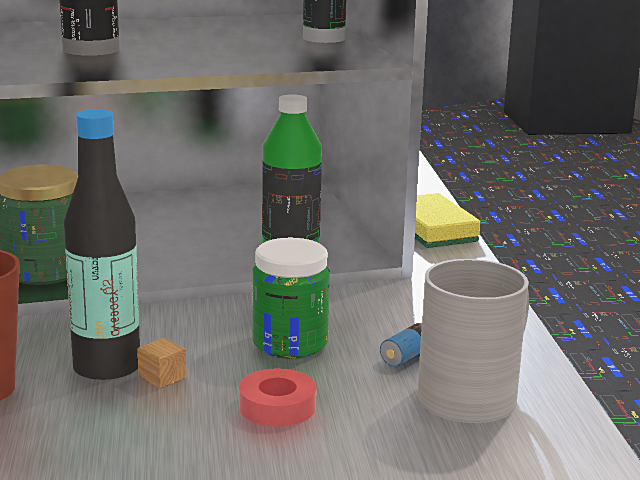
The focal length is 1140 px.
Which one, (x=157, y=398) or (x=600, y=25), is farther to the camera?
(x=600, y=25)

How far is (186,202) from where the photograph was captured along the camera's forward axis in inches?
55.07

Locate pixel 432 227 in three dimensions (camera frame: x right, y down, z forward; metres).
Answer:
(0.128, -0.014, 1.301)

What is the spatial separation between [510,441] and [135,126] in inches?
27.02

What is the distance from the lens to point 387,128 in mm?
1227

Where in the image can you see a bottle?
[101,258]

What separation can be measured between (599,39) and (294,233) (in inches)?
126.10

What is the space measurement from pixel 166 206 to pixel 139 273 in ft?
0.688

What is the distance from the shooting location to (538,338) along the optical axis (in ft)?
3.588

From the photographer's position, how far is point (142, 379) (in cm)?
99.9

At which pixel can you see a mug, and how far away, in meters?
[472, 339], 0.914 meters

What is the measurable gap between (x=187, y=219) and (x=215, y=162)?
0.430 feet

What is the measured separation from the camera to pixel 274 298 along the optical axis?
1.017m

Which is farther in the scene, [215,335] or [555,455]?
[215,335]

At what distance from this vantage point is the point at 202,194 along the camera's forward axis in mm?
1428

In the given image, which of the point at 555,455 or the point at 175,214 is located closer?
the point at 555,455

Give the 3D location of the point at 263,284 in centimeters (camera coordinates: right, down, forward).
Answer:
(-5.1, 4.0, 101.9)

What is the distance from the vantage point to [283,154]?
1.196m

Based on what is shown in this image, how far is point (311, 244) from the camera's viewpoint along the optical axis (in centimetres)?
104.8
